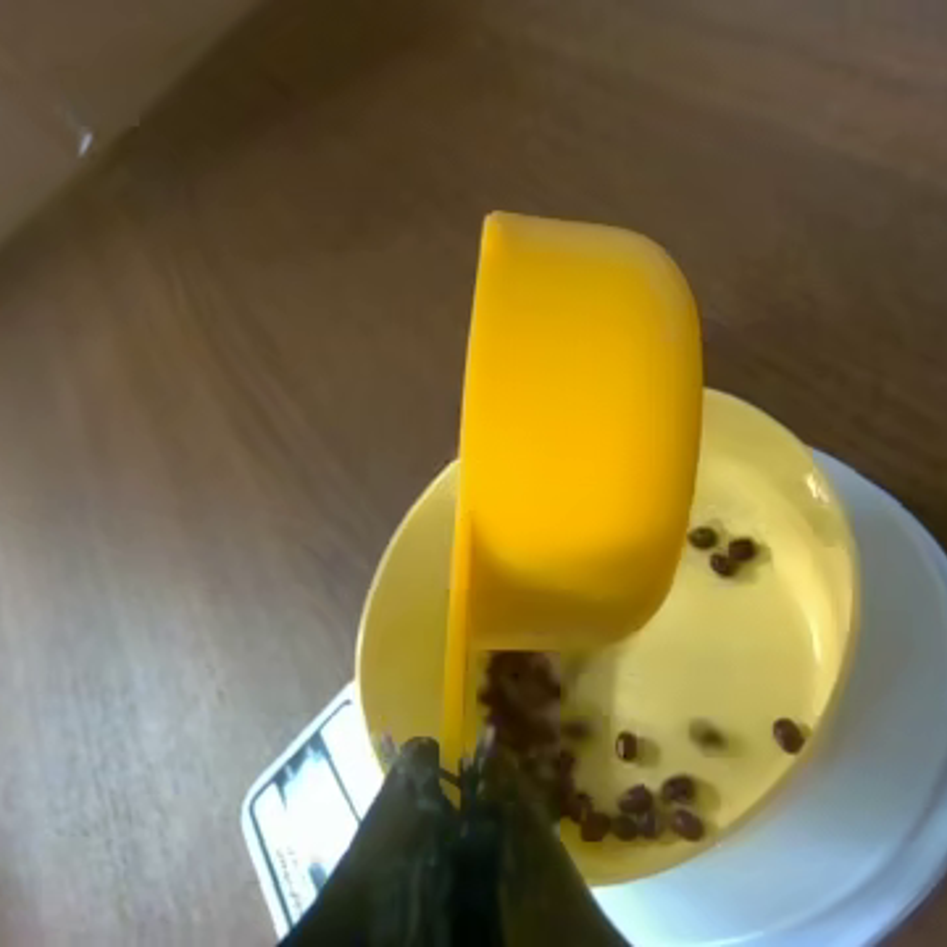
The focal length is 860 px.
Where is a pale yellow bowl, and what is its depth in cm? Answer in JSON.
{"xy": [735, 661], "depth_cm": 20.9}
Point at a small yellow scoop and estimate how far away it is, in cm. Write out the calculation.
Pixel: (585, 364)
Edges: (459, 486), (688, 502)
Size in the image = √((688 - 459)² + (502 - 486)²) = 230 px
True size ≈ 2.9 cm
Distance = focal length · true size / size in the image = 860 · 2.9 / 230 = 10.8 cm
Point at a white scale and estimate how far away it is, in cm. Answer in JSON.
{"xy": [835, 858], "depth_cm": 18.2}
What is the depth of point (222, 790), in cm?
32.9
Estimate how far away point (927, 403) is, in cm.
27.0
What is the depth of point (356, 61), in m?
0.634
